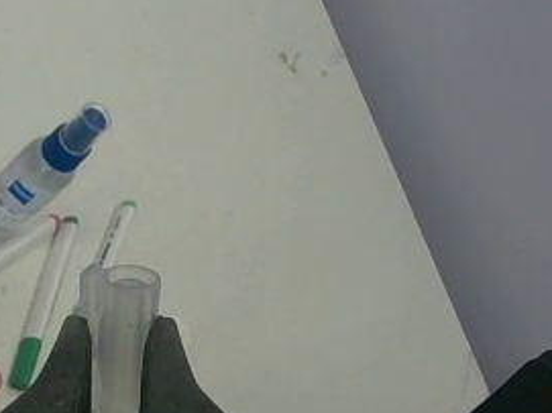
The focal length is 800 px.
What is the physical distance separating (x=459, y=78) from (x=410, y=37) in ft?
0.232

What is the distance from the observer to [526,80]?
0.781m

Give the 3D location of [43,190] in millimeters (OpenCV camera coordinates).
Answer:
(-128, -9, 426)

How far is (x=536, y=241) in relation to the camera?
30.85 inches

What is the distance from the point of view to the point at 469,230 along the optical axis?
2.712 feet

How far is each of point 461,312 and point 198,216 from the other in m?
0.352

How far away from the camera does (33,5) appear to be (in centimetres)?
57.7

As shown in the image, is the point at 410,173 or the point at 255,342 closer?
the point at 255,342

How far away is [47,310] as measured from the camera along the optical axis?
472 millimetres

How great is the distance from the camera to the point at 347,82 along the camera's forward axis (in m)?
0.830

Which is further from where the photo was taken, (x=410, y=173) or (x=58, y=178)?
(x=410, y=173)

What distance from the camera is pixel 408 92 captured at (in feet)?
2.820

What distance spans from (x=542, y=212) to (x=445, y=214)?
0.098 metres

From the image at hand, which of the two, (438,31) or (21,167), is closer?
(21,167)

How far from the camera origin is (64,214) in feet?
1.699

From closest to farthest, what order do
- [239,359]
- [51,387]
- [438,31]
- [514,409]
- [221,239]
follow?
[51,387] < [514,409] < [239,359] < [221,239] < [438,31]

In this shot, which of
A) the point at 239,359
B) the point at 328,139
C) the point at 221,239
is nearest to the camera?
the point at 239,359

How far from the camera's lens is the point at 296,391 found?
0.598 metres

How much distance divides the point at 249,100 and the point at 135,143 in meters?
0.148

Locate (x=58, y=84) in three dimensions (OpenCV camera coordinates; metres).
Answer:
(-0.157, -0.088, 0.562)

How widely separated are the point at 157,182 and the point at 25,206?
16.2cm

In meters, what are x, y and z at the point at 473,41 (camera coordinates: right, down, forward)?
(0.188, -0.159, 0.813)

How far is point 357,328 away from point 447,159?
24.1cm
